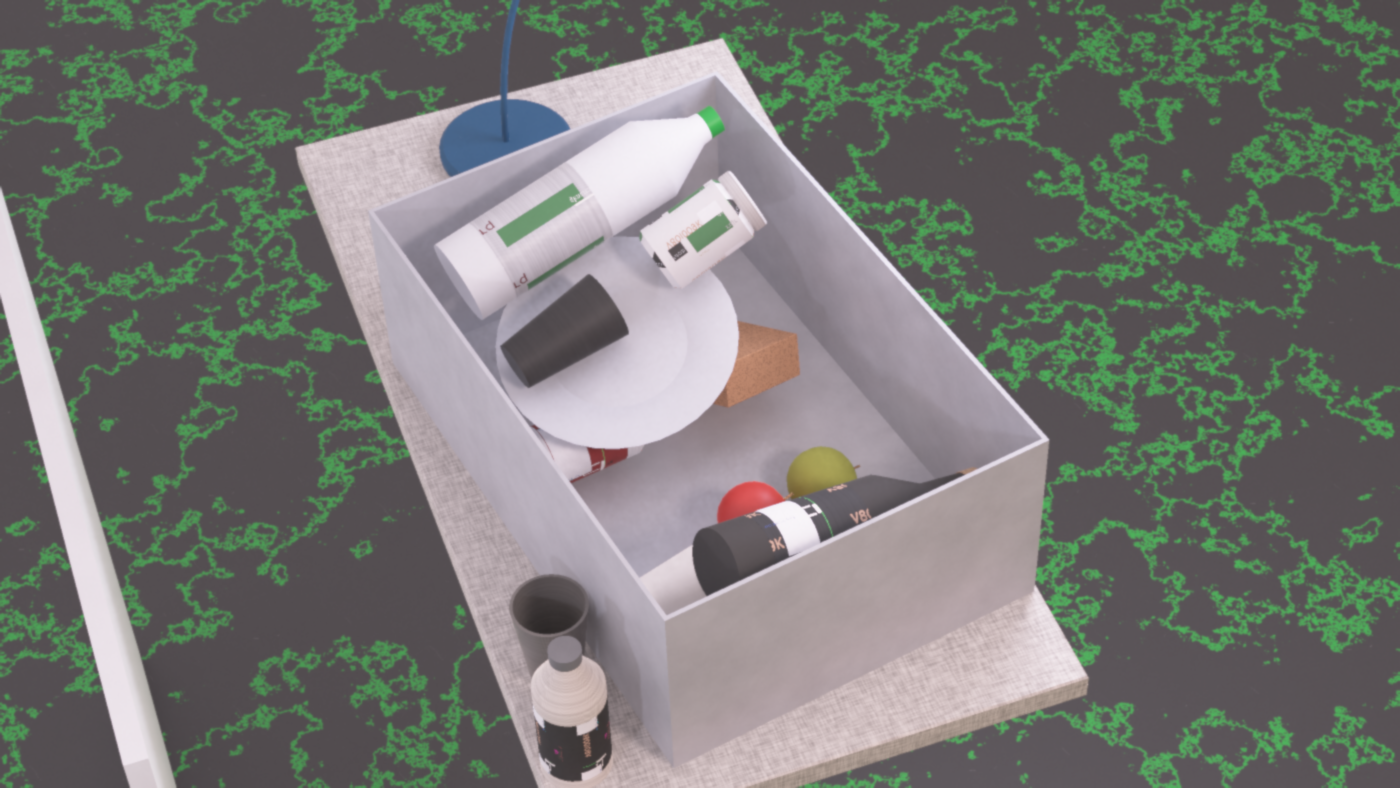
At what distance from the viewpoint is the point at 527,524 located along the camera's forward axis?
2.619 metres

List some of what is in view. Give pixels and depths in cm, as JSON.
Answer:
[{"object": "bottle", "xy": [573, 209], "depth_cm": 267.3}]

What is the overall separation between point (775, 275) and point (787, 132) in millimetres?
1423

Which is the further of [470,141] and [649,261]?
[470,141]

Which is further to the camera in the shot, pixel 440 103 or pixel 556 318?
pixel 440 103

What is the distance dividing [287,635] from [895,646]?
1.305 m

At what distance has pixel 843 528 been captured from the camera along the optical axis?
2.459 metres

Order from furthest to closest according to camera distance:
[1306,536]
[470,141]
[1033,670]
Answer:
[1306,536]
[470,141]
[1033,670]

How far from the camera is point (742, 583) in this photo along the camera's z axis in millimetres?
2358

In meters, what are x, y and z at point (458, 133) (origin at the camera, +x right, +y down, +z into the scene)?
(-0.273, -0.294, 3.068)

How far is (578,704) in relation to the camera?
239.3cm

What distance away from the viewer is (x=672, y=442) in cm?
276.2

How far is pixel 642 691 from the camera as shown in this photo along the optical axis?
248.6cm

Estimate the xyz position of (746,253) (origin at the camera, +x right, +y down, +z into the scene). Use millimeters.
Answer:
(50, -152, 2937)

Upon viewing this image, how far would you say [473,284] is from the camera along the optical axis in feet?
8.708

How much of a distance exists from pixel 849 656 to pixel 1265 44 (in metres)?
2.176

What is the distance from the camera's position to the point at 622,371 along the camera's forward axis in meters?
2.689

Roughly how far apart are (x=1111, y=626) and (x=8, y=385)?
162.6 cm
